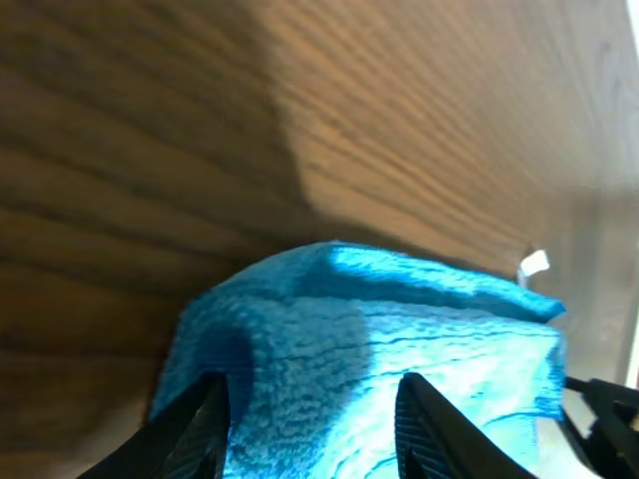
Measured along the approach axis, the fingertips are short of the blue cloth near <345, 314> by 0.02 metres.
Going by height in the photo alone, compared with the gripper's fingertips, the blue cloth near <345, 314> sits higher.
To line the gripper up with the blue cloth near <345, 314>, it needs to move 0.01 metres to the right.
